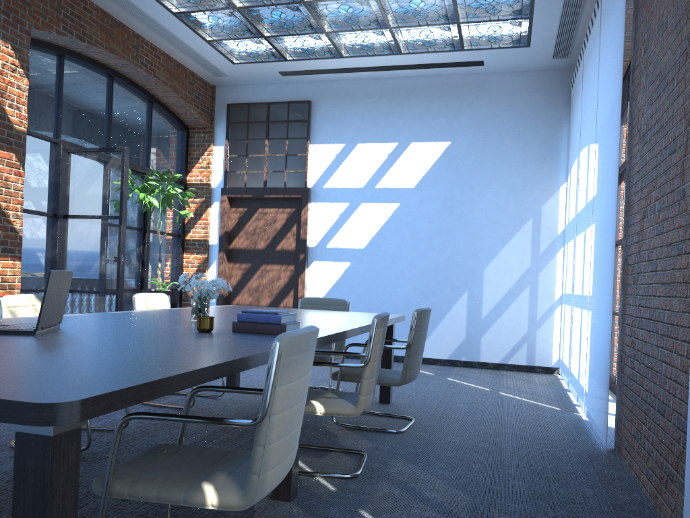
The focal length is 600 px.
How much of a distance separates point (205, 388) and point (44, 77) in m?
5.46

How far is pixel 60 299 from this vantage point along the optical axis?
280 centimetres

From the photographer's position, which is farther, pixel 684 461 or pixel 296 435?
pixel 684 461

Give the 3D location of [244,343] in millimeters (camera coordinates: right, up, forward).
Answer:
(-431, -261, 2570)

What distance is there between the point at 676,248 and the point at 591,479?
1.47 metres

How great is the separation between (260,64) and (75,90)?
95.8 inches

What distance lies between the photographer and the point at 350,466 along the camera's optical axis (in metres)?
3.55

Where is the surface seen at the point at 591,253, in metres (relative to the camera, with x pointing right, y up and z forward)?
(2.15, 0.25, 5.19)

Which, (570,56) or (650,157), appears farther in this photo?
(570,56)

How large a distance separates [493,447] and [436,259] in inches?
173

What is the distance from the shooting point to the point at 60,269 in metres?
6.68

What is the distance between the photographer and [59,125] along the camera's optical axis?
6.63 metres

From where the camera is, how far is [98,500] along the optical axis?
113 inches

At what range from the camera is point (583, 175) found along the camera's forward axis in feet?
19.7

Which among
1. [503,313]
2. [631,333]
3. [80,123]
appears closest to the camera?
[631,333]

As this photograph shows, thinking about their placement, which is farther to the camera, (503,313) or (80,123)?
(503,313)

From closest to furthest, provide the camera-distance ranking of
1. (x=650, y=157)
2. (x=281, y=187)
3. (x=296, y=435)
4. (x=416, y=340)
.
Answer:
(x=296, y=435) → (x=650, y=157) → (x=416, y=340) → (x=281, y=187)

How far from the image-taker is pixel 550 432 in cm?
461

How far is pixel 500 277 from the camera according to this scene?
8020 millimetres

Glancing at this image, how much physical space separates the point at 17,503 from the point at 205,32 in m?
6.83

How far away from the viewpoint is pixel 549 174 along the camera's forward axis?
25.8 ft

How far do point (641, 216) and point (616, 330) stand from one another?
373 centimetres

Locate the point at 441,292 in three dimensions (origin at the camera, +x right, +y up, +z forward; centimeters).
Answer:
(133, -13, 822)
